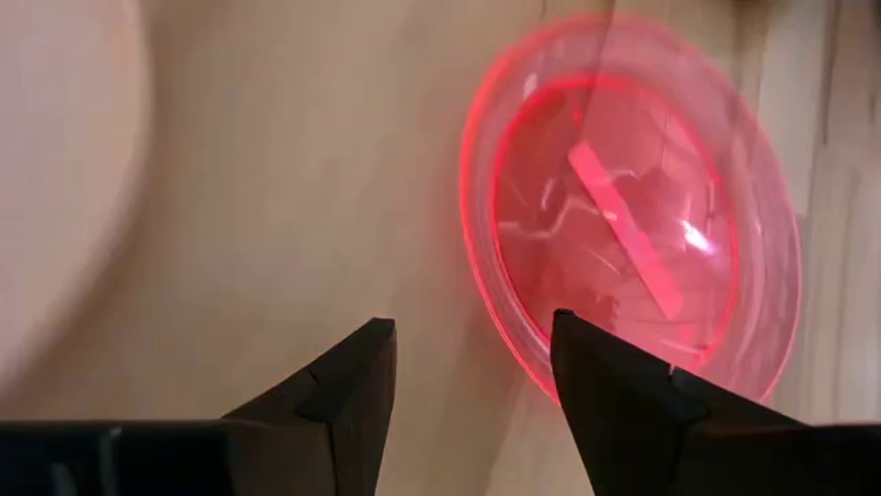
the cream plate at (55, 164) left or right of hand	Left
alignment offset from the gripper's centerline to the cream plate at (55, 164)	Left 100 mm and up 38 mm
